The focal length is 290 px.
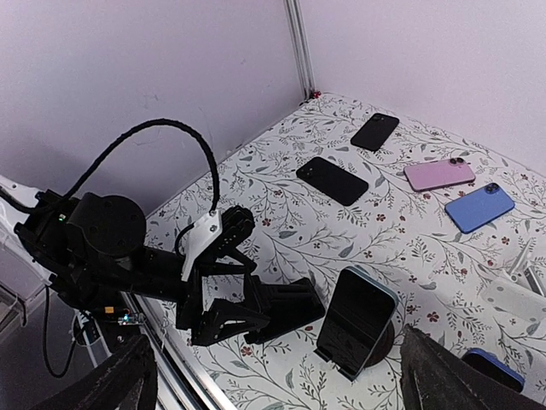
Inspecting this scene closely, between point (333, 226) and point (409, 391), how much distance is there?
420mm

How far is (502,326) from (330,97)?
0.72 metres

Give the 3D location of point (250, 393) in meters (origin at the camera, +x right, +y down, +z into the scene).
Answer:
(-0.032, 0.257, 0.335)

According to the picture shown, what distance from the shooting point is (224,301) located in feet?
0.91

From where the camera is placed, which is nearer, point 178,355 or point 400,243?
point 178,355

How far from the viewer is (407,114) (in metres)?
0.67

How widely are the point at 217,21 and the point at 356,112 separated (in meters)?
0.42

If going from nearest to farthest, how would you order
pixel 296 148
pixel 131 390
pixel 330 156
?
pixel 131 390
pixel 330 156
pixel 296 148

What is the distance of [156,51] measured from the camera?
0.53 metres

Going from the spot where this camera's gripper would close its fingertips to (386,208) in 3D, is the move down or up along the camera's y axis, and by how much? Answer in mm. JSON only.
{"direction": "up", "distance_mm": 42}

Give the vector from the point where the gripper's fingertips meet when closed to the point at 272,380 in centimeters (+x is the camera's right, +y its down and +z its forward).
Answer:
(-0.3, 18.6, 25.0)

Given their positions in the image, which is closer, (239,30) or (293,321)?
(293,321)

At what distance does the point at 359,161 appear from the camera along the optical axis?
59.4 centimetres

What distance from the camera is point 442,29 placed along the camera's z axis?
453mm

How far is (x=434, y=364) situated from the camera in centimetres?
6.9

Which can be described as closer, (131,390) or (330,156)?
(131,390)

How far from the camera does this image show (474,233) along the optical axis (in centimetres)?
41.4

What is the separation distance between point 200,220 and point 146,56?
17.51 inches

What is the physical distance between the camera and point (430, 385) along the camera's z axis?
0.07 meters

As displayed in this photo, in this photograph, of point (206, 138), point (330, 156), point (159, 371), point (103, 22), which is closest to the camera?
point (159, 371)

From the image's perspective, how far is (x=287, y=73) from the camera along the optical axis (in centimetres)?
80.7

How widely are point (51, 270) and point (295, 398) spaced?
13.18 inches

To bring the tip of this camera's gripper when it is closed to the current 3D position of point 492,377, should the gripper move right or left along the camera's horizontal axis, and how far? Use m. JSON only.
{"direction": "right", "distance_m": 0.191}

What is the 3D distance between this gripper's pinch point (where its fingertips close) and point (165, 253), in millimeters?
241

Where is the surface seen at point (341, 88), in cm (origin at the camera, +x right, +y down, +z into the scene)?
(19.7, -33.4, 78.7)

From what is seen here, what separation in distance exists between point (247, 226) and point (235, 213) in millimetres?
18

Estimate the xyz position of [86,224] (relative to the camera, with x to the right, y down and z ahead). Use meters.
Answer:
(-0.155, 0.017, 0.206)
